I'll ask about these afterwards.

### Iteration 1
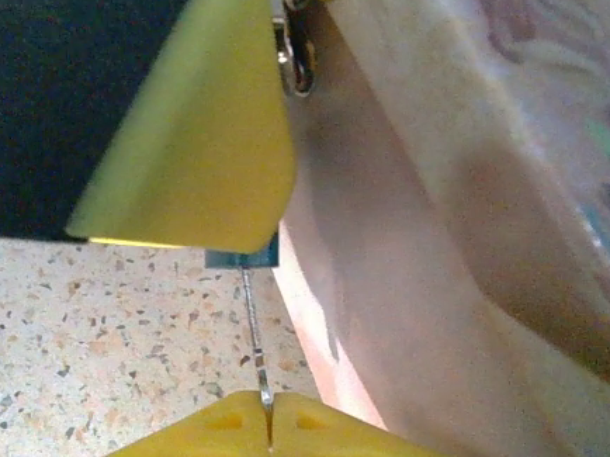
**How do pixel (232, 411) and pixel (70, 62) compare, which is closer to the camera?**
Pixel (70, 62)

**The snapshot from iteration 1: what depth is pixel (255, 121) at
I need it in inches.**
2.4 inches


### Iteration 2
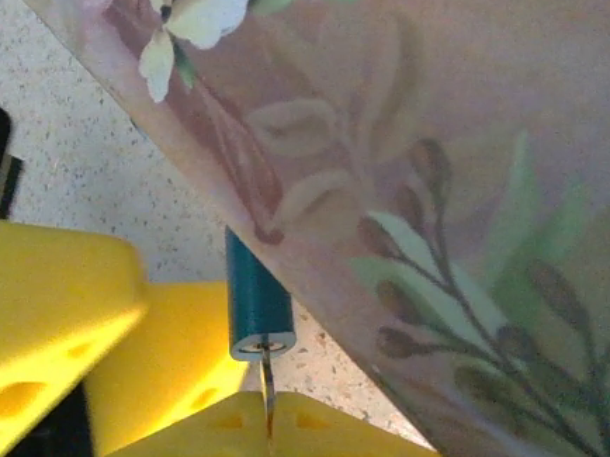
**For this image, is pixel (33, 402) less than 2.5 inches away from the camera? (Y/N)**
N

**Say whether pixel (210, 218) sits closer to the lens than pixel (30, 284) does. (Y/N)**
N

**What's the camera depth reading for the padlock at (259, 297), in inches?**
3.7 inches

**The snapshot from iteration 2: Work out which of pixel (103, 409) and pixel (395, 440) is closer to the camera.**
Pixel (395, 440)


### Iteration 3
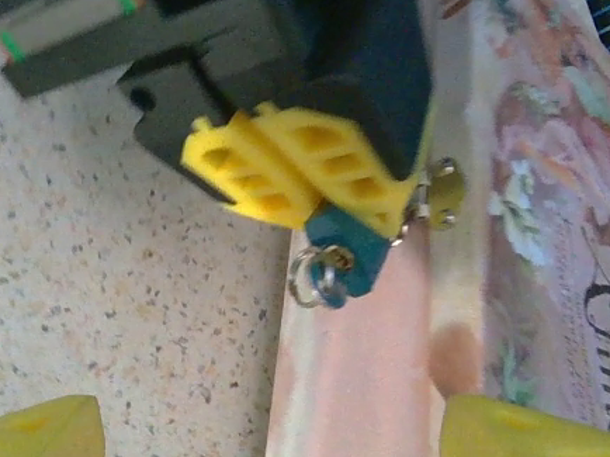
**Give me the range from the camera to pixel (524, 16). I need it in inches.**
8.2 inches

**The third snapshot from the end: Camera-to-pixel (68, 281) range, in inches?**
6.5 inches


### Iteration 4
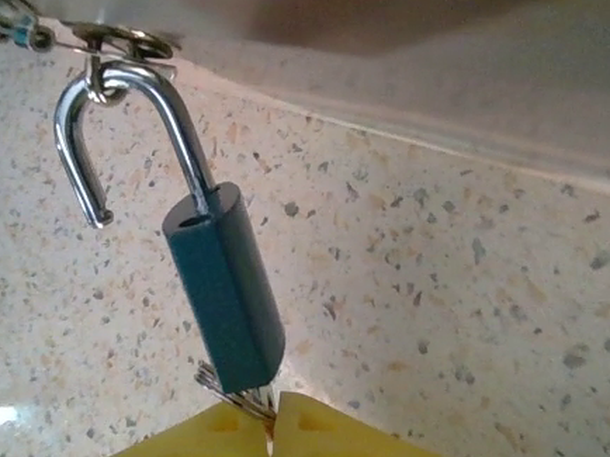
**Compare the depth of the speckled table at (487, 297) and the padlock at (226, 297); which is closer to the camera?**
The padlock


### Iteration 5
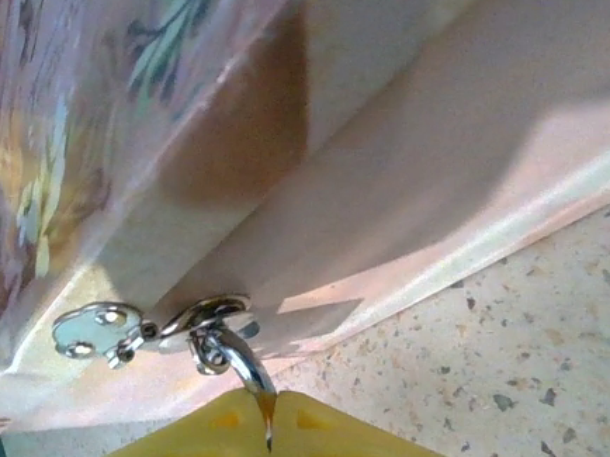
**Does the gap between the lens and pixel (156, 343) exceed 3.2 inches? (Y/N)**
Y

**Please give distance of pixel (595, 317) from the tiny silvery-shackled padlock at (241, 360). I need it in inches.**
2.6 inches

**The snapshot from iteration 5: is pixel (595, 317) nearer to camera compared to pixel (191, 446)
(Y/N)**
N

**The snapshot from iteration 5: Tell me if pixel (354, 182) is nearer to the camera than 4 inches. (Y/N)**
Y

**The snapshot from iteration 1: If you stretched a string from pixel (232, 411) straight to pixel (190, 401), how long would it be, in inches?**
3.2 inches

